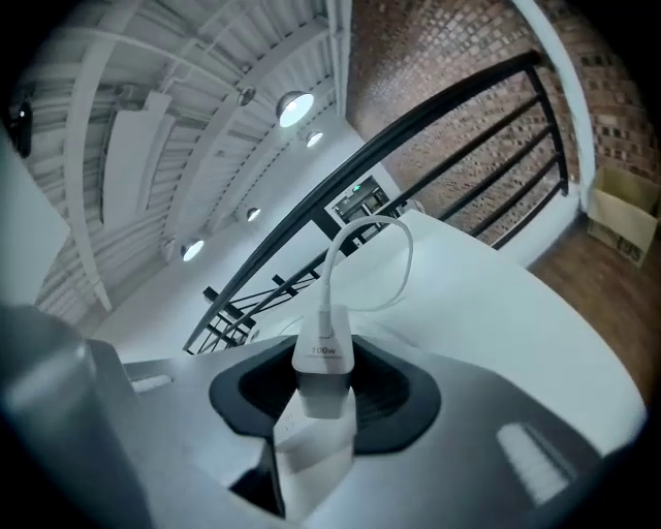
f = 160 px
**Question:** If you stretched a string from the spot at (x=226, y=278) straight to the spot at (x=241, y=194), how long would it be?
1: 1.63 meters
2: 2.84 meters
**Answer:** 2

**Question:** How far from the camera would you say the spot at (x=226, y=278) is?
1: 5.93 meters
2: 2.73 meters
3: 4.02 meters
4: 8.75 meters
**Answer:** 3

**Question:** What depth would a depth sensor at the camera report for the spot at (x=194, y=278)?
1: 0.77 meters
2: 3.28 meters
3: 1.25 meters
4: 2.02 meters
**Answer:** 2

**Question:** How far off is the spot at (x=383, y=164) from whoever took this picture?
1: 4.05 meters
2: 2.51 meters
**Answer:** 1

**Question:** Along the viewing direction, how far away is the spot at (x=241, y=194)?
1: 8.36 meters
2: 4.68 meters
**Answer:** 2

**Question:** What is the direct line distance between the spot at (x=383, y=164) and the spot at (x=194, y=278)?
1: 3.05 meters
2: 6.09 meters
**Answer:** 2

